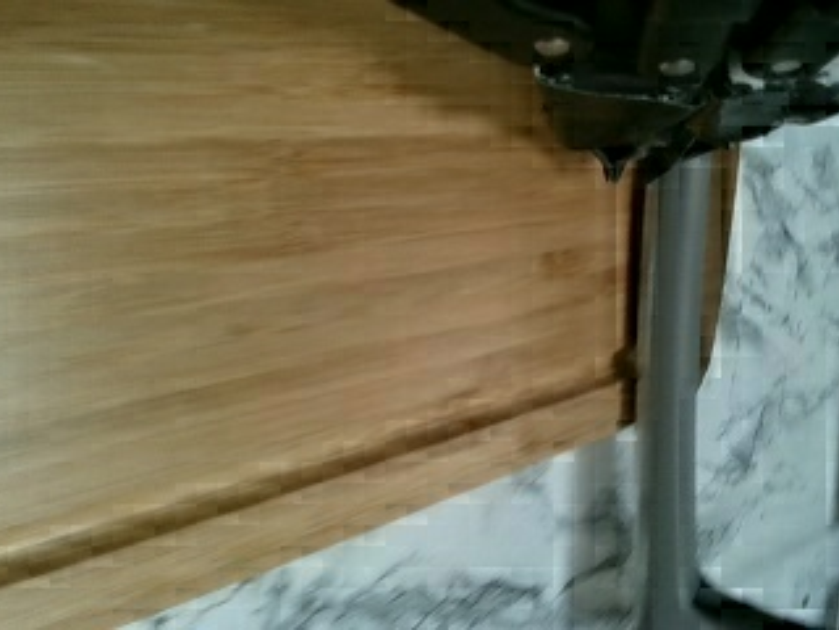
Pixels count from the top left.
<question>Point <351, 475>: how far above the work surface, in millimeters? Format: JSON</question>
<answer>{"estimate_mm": 19}</answer>
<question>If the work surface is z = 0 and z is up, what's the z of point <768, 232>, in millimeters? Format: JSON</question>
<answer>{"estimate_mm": 0}</answer>
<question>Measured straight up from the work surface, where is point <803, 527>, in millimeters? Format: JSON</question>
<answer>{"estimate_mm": 0}</answer>
